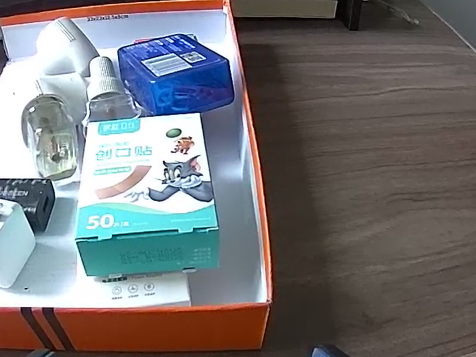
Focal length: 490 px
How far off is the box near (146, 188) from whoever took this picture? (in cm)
25.0 centimeters
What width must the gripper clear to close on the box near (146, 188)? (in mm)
69 millimeters
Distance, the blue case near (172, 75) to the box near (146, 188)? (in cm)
9.8 centimeters
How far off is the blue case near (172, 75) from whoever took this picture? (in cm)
30.6 centimeters
